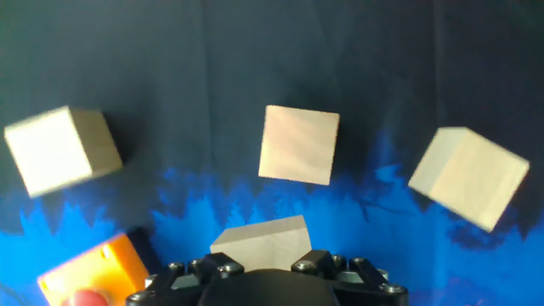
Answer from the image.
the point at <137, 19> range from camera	362 millimetres
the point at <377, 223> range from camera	369 millimetres
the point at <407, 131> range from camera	364 millimetres
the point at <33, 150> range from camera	309 millimetres
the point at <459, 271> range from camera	370 millimetres
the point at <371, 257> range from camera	371 millimetres
